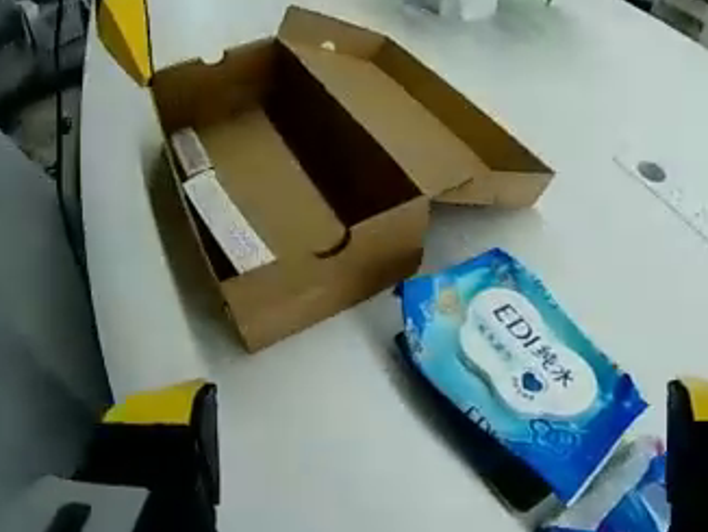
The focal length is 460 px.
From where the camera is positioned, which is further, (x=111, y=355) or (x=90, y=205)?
(x=90, y=205)

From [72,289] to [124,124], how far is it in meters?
0.233

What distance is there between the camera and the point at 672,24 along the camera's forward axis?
8.963ft

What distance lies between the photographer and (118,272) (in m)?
0.379

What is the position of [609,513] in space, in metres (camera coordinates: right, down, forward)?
(0.141, 0.158, 0.216)

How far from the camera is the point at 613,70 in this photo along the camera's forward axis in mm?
606

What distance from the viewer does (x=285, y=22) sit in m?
0.452

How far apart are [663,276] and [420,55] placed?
1.484 feet

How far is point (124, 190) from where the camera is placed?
1.444 feet

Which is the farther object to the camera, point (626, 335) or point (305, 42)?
point (305, 42)

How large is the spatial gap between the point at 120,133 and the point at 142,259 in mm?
211

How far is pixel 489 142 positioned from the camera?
434mm

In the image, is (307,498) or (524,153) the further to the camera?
(524,153)

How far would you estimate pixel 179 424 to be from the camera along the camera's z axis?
0.091 meters

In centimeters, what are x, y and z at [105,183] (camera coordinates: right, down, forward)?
(-27.7, -7.7, 44.6)

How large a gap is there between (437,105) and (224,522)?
0.450 meters

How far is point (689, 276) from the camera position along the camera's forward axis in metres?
0.361

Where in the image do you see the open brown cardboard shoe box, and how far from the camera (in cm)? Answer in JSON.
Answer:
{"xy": [313, 179], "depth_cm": 44.3}
